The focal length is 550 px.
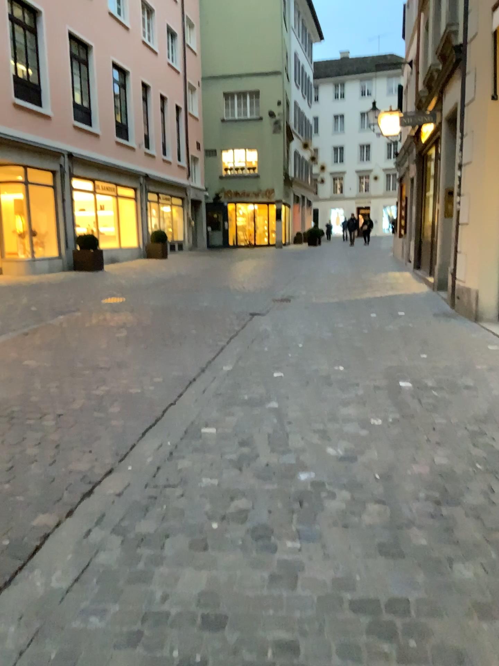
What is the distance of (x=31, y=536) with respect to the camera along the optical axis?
2289 millimetres

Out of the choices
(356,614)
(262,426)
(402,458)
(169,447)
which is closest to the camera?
(356,614)

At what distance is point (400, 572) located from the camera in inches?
77.4

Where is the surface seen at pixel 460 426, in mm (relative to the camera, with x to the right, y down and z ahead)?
(1256, 599, 3285)

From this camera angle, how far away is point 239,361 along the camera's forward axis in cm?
470

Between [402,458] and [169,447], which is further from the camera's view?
[169,447]

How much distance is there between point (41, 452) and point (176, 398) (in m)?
1.10

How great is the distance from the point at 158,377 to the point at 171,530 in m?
2.14

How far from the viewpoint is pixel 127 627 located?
68.9 inches

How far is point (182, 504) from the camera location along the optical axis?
8.24 feet

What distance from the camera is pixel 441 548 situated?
2098 millimetres

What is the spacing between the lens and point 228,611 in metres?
1.80

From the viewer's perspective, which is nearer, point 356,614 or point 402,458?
point 356,614

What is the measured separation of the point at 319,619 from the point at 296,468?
1.10 metres

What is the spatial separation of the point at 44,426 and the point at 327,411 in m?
1.79

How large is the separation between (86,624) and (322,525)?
38.7 inches

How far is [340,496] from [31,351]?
323cm

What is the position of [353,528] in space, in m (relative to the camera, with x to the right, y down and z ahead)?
(0.43, 0.83, 2.26)

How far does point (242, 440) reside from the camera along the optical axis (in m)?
3.22

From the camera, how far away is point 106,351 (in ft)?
15.9

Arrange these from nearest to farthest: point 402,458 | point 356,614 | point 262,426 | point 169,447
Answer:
1. point 356,614
2. point 402,458
3. point 169,447
4. point 262,426

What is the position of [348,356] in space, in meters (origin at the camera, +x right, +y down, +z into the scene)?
(0.85, 0.26, 4.71)
